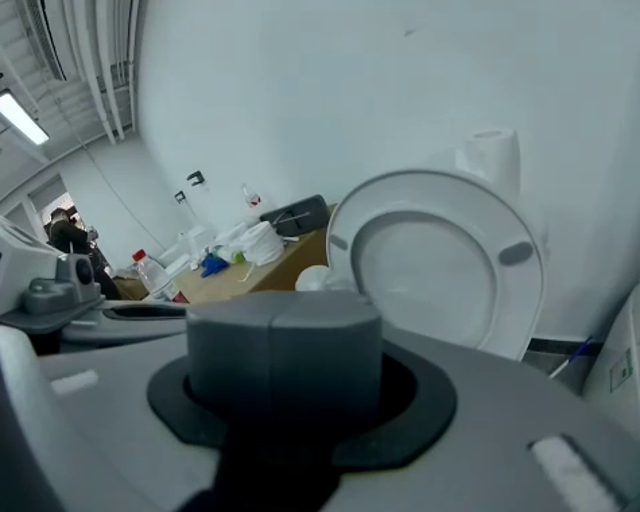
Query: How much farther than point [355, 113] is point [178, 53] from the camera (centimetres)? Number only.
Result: 17.6
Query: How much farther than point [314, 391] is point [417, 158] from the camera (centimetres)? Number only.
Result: 38.7
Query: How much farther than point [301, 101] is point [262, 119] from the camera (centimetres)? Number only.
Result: 13.6
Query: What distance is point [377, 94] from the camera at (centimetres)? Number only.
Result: 39.6
